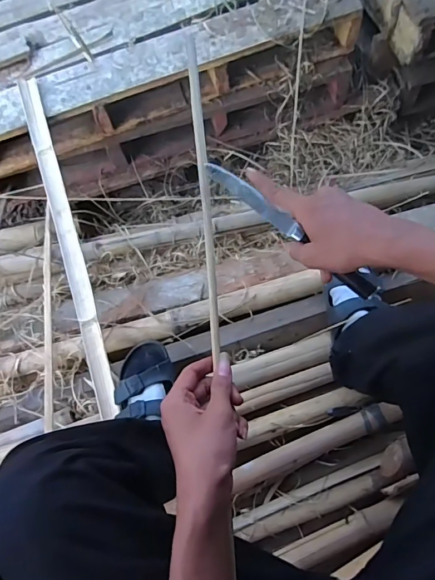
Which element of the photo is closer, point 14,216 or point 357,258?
point 357,258

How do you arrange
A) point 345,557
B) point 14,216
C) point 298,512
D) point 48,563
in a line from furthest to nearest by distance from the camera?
point 14,216 → point 298,512 → point 345,557 → point 48,563

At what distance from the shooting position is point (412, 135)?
1.260m

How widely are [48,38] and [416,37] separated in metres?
0.858

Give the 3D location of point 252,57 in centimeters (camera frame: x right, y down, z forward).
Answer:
(8.7, -56.1, 108.2)

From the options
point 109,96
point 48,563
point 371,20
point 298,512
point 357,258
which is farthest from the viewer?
point 371,20

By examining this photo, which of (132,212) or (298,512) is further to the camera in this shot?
(132,212)

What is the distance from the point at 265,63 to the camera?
1086mm

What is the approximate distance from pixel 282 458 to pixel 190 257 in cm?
49.2

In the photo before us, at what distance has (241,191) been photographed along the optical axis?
1.548ft

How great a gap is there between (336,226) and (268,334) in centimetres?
45.4

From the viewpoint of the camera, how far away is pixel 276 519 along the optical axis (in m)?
0.729

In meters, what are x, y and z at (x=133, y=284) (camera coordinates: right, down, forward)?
(-0.193, -0.008, 0.987)

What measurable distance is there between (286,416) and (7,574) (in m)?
0.545

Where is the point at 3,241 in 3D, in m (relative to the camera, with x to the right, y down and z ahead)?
(-0.526, -0.113, 1.065)

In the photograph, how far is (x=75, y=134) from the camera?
3.570ft

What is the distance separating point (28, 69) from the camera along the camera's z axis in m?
1.048

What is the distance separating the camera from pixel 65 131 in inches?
42.84

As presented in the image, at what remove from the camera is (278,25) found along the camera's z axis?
100.8cm

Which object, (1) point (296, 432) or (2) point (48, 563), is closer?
(2) point (48, 563)

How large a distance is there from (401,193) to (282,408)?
549 millimetres

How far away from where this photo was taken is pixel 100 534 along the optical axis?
32.1cm
